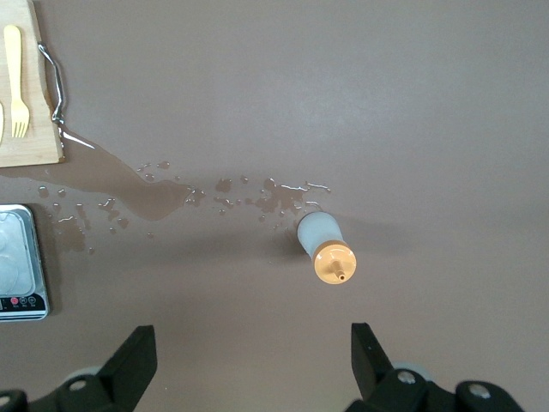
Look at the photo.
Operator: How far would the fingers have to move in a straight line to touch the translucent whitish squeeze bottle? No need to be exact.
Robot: 33 cm
